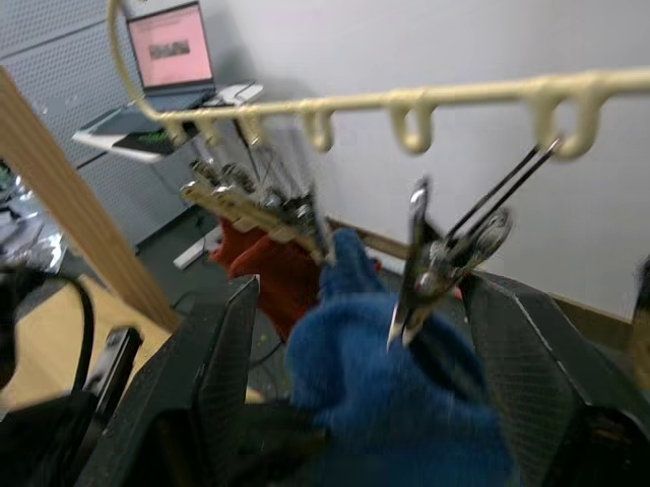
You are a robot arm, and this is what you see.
whether the point at (178, 19) is farther from the viewer than the point at (470, 286)
Write 1 for yes and 0 for no.
Answer: 1
I want to know how far the point at (182, 368) is from the point at (178, 19). (in mm) A rough figure will do.
Answer: 1294mm
Say how much deeper the point at (153, 294) sits than the point at (498, 297). (in mm) A rough figure will do.
Answer: 436mm
